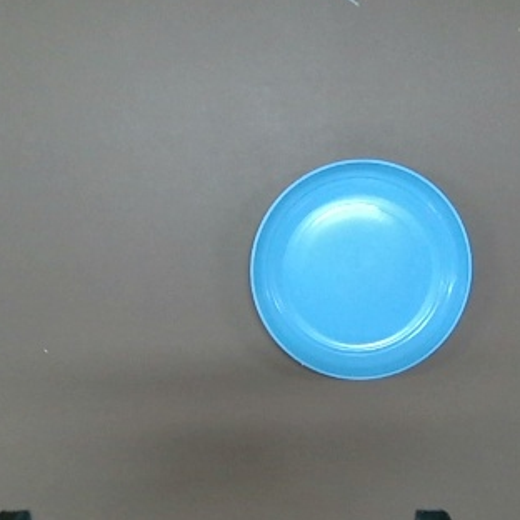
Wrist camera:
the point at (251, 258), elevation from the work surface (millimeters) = 27
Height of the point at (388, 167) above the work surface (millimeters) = 23
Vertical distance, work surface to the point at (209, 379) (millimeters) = 0
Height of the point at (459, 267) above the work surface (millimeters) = 20
